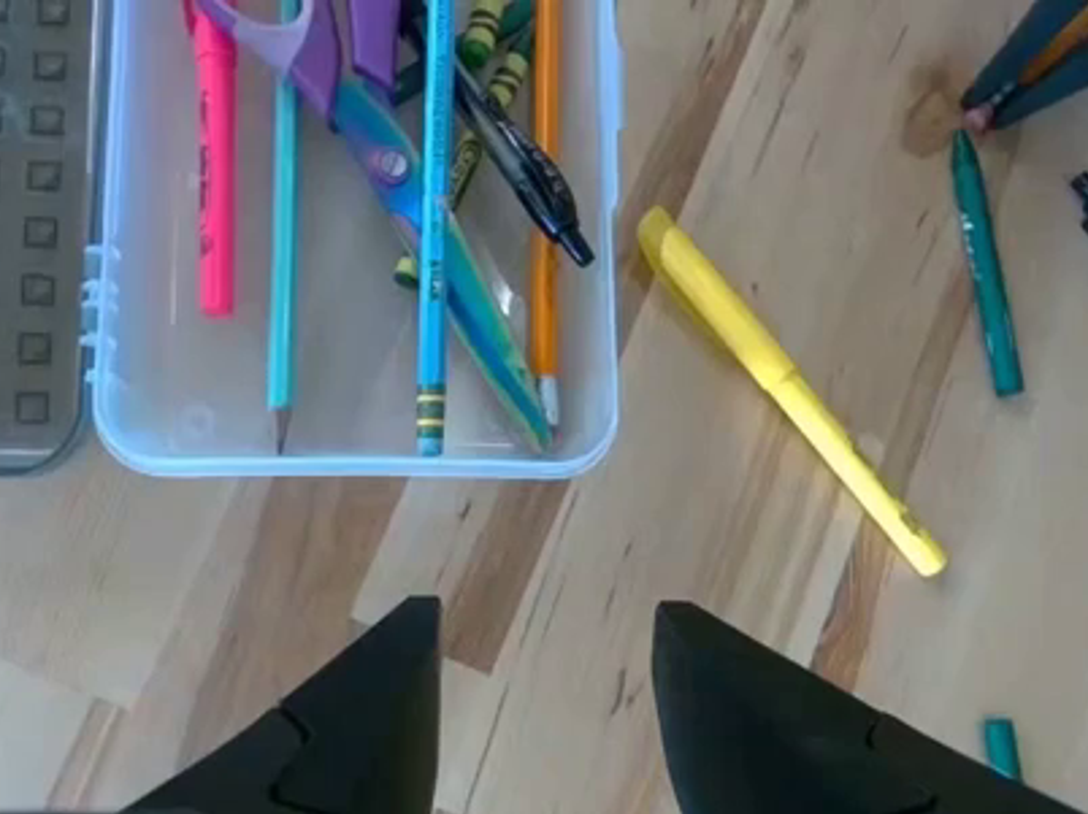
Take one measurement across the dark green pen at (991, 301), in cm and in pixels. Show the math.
True size ≈ 8.6 cm
Endpoints: (957, 134), (1010, 393)
Size in pixels = √((1010 - 957)² + (393 - 134)²) = 264 px
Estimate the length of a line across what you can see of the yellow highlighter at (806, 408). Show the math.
True size ≈ 13.7 cm
Endpoints: (641, 219), (944, 566)
Size in pixels = √((944 - 641)² + (566 - 219)²) = 461 px
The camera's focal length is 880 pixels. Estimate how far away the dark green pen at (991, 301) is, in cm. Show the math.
Distance from the camera = focal length · true size / size in pixels = 880 · 8.6 / 264 = 28.7 cm
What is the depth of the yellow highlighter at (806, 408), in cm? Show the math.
Distance from the camera = focal length · true size / size in pixels = 880 · 13.7 / 461 = 26.2 cm
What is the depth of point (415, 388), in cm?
25.7
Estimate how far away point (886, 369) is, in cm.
27.3
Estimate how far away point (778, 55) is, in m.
0.281
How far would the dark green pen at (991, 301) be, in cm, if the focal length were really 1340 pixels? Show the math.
Distance from the camera = focal length · true size / size in pixels = 1340 · 8.6 / 264 = 43.7 cm
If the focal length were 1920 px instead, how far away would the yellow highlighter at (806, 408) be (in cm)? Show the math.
Distance from the camera = focal length · true size / size in pixels = 1920 · 13.7 / 461 = 57.1 cm
